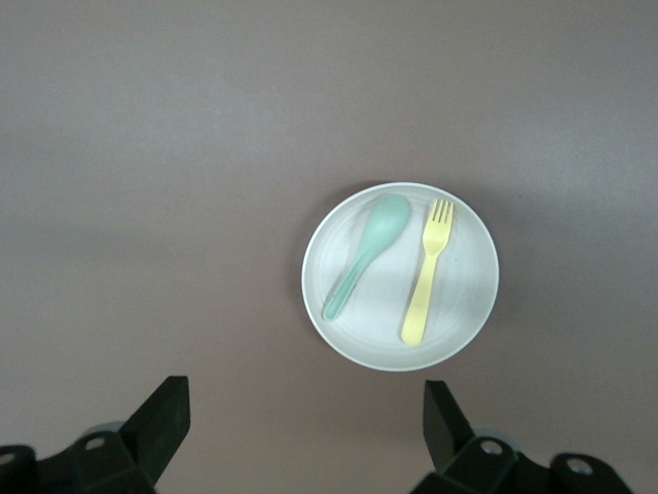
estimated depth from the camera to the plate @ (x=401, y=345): 44.0 cm
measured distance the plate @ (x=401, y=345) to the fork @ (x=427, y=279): 8.1 cm
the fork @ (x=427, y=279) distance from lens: 41.7 cm
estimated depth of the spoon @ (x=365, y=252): 40.5 cm
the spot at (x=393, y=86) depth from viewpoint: 38.6 cm
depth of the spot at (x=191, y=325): 44.4 cm
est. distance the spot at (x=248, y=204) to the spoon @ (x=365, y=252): 13.1 cm
